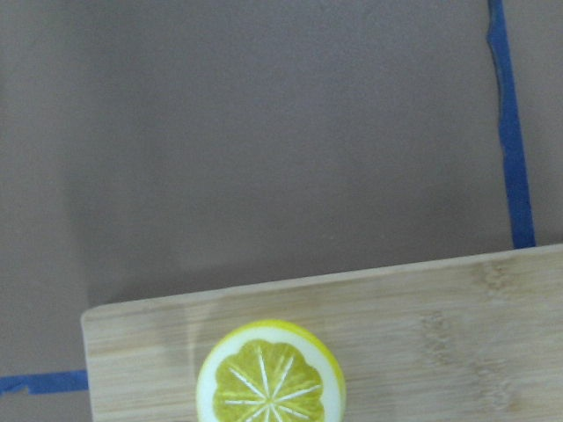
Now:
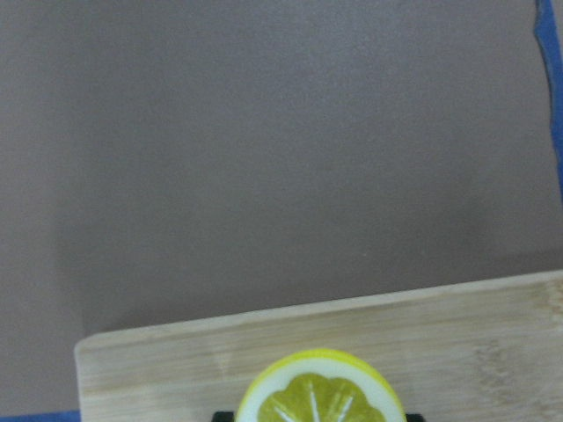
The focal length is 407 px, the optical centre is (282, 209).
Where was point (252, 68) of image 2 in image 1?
[234, 72]
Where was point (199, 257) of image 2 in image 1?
[187, 240]
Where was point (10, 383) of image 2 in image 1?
[26, 348]
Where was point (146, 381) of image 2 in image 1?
[141, 345]
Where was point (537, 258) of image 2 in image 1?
[482, 242]
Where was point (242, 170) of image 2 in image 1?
[225, 163]
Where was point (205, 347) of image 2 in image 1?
[191, 317]
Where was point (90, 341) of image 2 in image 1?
[93, 311]
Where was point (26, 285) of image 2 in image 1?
[38, 264]
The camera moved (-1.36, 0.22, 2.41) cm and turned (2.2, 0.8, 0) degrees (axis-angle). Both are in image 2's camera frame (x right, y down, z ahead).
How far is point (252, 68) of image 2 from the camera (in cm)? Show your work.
Same point in image 1: (234, 72)
Lens distortion: small
Corrected for the turn = (234, 72) rotated by (-2.2, -0.8, 0) degrees = (229, 89)
Parallax in x = 229 − 252 = -23 px
Pixels from centre = 229 − 282 = -53 px
Depth = (focal length × move right − pixels from centre × move ahead) ÷ parallax = (407 × (-1.36) − (-53) × 2.41) ÷ (-23) = (-553.52 − (-127.73)) ÷ (-23) = -425.79 ÷ (-23) = 18.5 cm
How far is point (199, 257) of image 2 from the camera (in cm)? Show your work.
Same point in image 1: (187, 240)
Lens distortion: small
Corrected for the turn = (187, 240) rotated by (-2.2, -0.8, 0) degrees = (181, 256)
Parallax in x = 181 − 199 = -18 px
Pixels from centre = 181 − 282 = -101 px
Depth = (focal length × move right − pixels from centre × move ahead) ÷ parallax = (407 × (-1.36) − (-101) × 2.41) ÷ (-18) = (-553.52 − (-243.41)) ÷ (-18) = -310.11 ÷ (-18) = 17.2 cm
